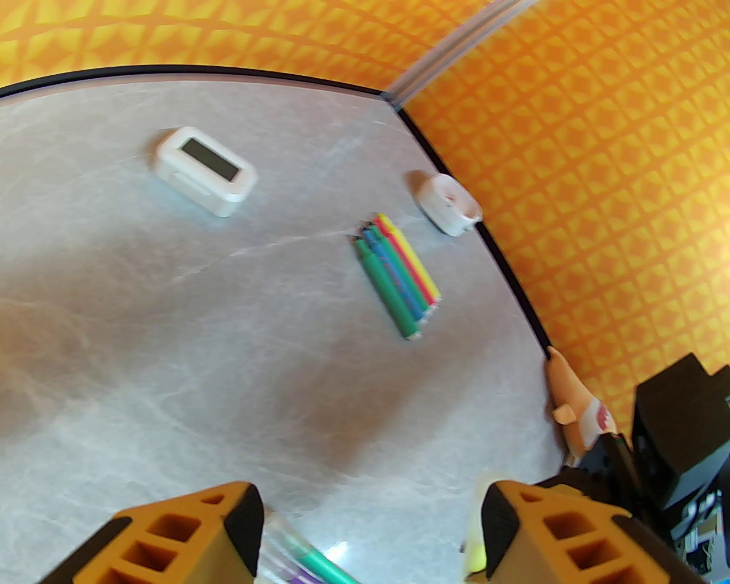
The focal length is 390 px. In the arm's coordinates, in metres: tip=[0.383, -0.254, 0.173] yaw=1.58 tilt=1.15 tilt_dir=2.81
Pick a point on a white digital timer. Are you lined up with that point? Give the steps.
White digital timer: pixel (194, 163)
Going straight down, the gripper lands at: (187, 493)
Gap right in the image ≈ -0.056 m
Gap up in the image ≈ 0.237 m
Image right, in the arm's axes = (cos(yaw), sin(yaw)) = (cos(1.58), sin(1.58)) = (-0.009, 1.000)
Image up, in the arm's axes = (-sin(yaw), cos(yaw)) = (-1.000, -0.009)
Move = gap right * image right + gap up * image up = -0.056 * (-0.009, 1.000) + 0.237 * (-1.000, -0.009) = (-0.236, -0.058) m
Goal = tip + move = (0.383, -0.254) + (-0.236, -0.058) = (0.147, -0.312) m
Length of the move = sqrt((-0.236)^2 + (-0.058)^2) = 0.243 m
Lined up (within 0.02 m)? 0.243 >= 0.02, so no
